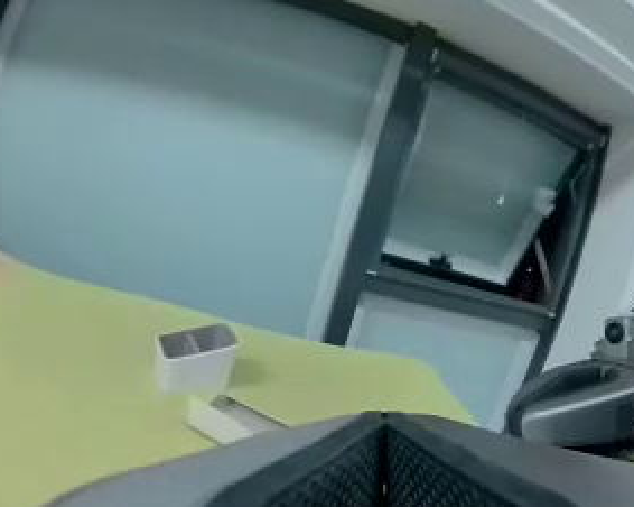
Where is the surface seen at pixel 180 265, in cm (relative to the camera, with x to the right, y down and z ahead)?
(-49.2, 4.4, 120.8)

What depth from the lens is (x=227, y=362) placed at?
0.550 metres

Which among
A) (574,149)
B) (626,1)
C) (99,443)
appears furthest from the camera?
(574,149)

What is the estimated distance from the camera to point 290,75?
3.681ft

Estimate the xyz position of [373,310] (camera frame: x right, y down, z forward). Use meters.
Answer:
(0.210, 0.219, 1.266)

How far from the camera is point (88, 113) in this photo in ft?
3.621

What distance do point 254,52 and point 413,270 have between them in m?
1.067

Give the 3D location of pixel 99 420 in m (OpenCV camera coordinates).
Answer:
(-0.293, 0.217, 0.399)

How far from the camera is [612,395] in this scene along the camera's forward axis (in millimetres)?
146

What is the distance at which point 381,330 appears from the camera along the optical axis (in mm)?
1283

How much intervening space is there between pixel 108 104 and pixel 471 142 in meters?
1.408

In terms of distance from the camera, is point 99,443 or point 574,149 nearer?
point 99,443

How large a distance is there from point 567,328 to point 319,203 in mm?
1131

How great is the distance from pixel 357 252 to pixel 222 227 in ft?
1.567

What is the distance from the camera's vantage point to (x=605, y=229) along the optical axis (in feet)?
3.432

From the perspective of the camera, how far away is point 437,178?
1328mm

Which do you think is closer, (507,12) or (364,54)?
(507,12)

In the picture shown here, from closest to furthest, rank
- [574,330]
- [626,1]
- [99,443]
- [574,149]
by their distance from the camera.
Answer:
[99,443] < [626,1] < [574,330] < [574,149]

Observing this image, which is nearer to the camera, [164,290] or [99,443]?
[99,443]

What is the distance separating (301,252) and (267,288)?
179 millimetres

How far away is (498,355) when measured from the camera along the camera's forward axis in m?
1.329

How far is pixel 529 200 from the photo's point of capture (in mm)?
1357

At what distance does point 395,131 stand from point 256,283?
721 mm
